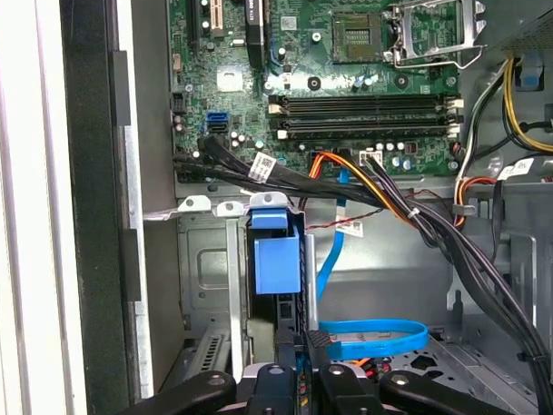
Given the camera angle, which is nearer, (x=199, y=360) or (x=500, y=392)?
(x=500, y=392)

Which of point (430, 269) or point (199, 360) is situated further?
point (430, 269)

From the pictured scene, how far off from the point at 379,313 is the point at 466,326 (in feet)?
0.247

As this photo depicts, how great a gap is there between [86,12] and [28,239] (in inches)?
3.79

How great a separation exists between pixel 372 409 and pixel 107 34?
16.5cm

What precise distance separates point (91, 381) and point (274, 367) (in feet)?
0.291

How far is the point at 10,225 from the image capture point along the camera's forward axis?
146mm

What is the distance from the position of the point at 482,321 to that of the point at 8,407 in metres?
0.317

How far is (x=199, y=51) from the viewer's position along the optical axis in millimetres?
301

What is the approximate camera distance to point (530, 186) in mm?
223

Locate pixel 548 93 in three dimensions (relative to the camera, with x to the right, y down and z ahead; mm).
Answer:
(245, -103, 321)

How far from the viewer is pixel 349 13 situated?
302mm

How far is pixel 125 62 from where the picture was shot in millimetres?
153

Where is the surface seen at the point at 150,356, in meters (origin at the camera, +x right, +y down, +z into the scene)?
(-0.056, 0.066, 0.159)

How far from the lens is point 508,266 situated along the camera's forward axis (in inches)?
12.26

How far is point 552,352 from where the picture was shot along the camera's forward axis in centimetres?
17.4

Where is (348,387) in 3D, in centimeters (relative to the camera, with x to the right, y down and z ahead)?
(2.1, 5.2, 10.4)

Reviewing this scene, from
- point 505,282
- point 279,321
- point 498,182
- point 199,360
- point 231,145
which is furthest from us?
point 231,145

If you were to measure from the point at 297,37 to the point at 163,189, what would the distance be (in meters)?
0.169

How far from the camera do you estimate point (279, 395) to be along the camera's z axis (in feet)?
0.323

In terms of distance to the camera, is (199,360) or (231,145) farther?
(231,145)

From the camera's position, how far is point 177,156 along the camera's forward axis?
28.5 centimetres

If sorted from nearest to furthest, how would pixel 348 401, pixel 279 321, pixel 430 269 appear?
pixel 348 401, pixel 279 321, pixel 430 269
